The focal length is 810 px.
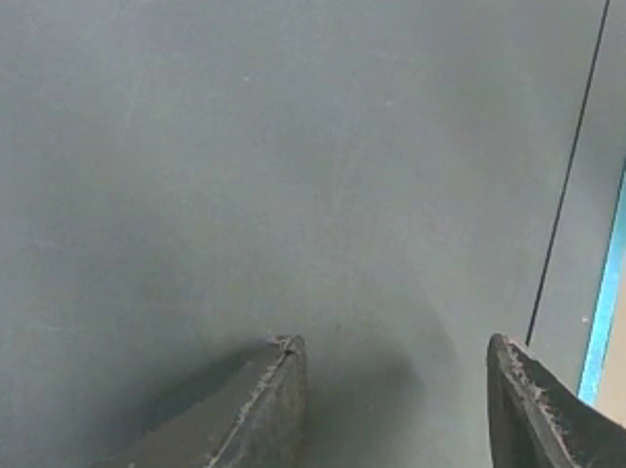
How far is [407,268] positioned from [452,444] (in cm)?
3.7

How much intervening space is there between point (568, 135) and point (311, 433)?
0.095 meters

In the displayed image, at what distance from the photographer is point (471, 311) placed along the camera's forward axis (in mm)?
171

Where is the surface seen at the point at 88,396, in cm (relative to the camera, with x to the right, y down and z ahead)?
(-3.8, 2.8, 14.2)

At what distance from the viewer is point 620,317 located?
54.8 cm

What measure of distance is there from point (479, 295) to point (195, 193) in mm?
64

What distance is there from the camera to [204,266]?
154 millimetres

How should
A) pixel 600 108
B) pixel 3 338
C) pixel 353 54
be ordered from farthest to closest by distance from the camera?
1. pixel 600 108
2. pixel 353 54
3. pixel 3 338

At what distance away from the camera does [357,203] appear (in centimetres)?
16.8

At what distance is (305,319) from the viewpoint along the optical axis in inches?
6.24

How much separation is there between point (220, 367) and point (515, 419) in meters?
0.060

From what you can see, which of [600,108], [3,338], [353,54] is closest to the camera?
[3,338]

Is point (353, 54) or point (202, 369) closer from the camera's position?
point (202, 369)

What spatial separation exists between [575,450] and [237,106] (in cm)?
10.1

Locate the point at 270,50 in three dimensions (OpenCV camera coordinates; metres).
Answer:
(-0.008, -0.038, 0.170)

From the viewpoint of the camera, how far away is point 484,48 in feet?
0.619

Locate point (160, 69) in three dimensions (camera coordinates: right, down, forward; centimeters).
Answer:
(-2.9, -3.2, 16.1)

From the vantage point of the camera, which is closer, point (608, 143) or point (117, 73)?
point (117, 73)

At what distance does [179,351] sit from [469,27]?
101 millimetres

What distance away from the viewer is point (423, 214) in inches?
6.80

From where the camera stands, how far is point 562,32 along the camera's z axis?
7.82 inches

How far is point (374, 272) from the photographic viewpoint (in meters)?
0.166

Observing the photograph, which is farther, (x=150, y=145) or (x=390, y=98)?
(x=390, y=98)
